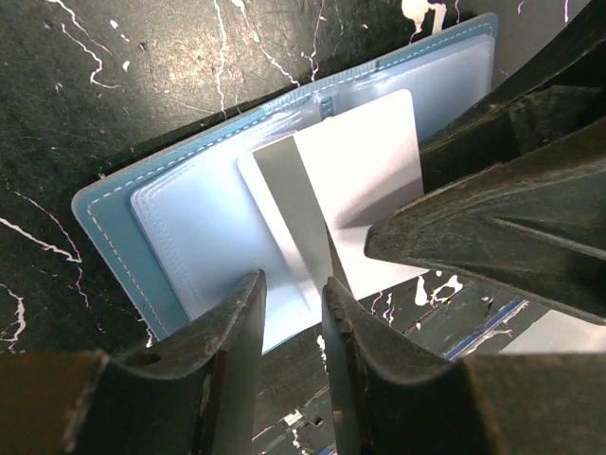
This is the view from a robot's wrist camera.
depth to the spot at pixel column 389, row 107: 125 mm
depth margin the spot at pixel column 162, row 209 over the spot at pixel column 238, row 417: 25 mm
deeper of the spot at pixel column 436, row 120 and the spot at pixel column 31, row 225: the spot at pixel column 436, row 120
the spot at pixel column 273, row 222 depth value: 138 mm
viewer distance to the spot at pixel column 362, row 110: 122 mm
